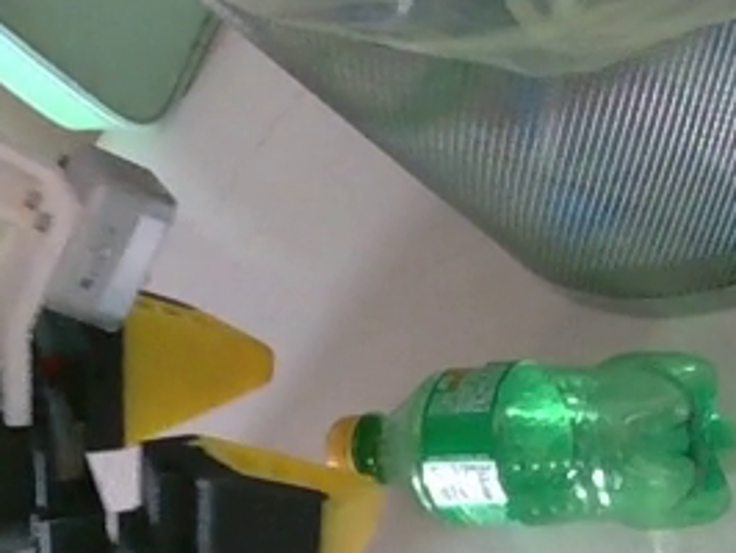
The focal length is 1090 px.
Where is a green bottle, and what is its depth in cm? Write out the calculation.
Position in the image: (504, 443)
Opposite edges: (327, 442), (731, 442)
Size in pixels = 731 - 327 = 404 px
Actual size ≈ 15.9 cm
Depth = focal length × actual size / size in pixels = 1090 × 15.9 / 404 = 42.9 cm
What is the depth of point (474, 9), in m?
0.278
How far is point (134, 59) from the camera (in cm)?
73.9
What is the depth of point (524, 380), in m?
0.399
